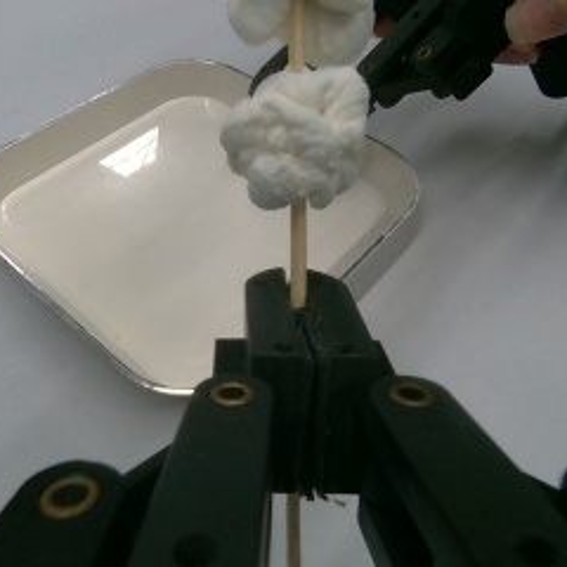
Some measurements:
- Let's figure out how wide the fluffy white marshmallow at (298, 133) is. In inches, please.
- 1.1 in
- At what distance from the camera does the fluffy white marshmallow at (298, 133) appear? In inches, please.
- 3.4 in
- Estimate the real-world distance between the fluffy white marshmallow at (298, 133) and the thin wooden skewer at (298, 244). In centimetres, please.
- 2.1 cm
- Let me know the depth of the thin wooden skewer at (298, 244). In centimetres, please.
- 9.7 cm
